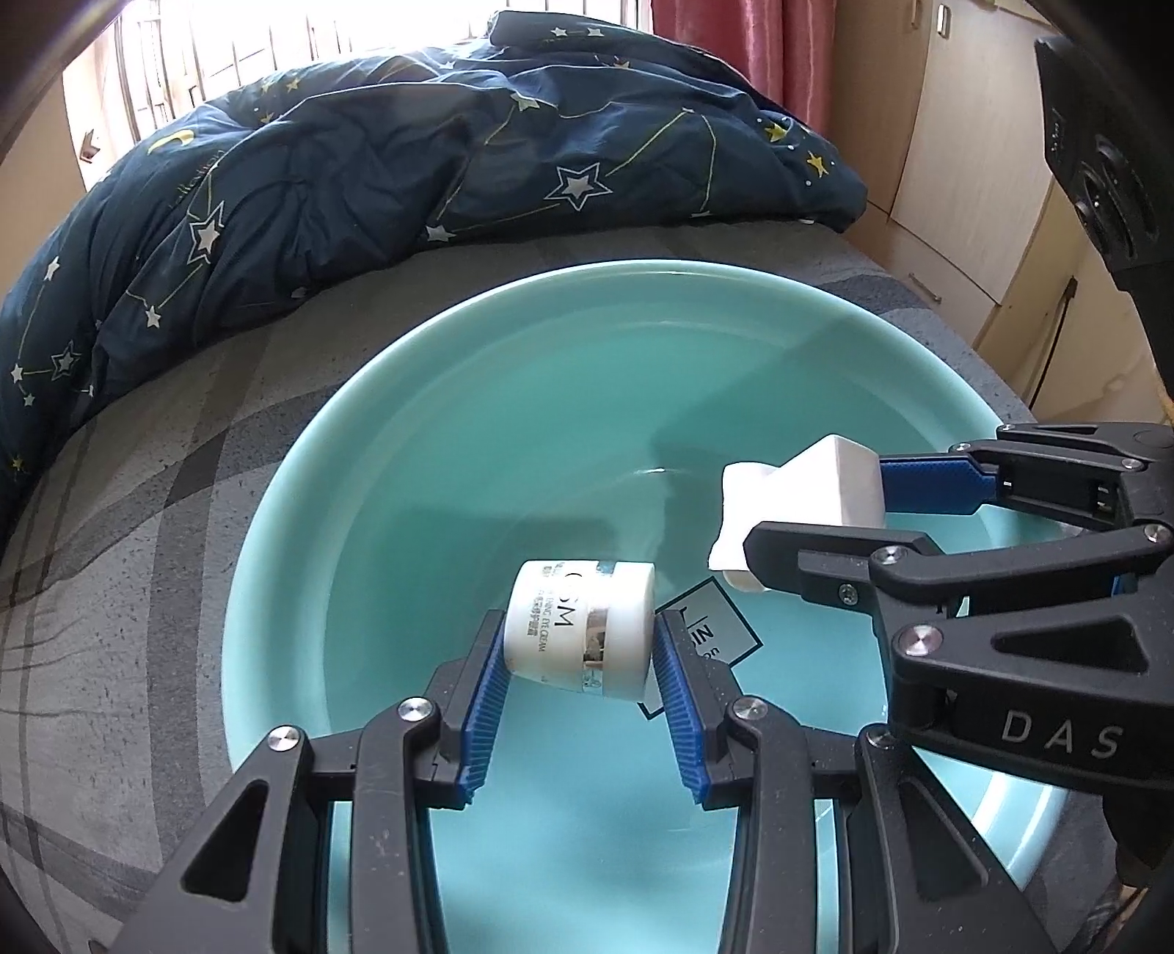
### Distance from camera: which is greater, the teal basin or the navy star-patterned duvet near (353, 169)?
navy star-patterned duvet

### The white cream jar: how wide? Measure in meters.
0.036

